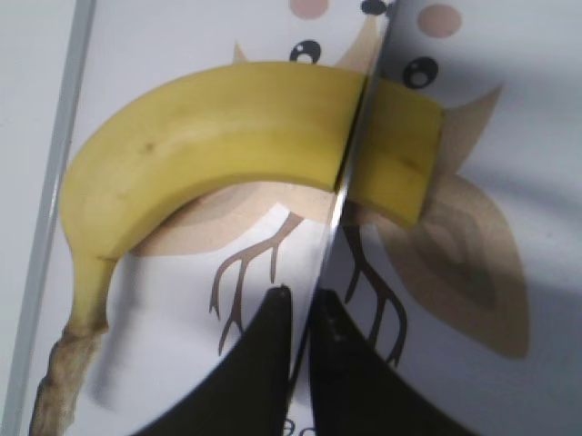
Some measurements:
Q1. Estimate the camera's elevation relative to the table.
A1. 15.0 cm

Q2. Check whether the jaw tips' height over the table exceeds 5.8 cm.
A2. No

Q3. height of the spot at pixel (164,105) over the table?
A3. 3.0 cm

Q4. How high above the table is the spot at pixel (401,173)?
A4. 2.6 cm

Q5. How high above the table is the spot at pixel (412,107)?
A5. 2.6 cm

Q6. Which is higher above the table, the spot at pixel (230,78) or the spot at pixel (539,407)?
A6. The spot at pixel (230,78)

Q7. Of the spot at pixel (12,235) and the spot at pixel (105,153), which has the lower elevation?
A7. The spot at pixel (12,235)

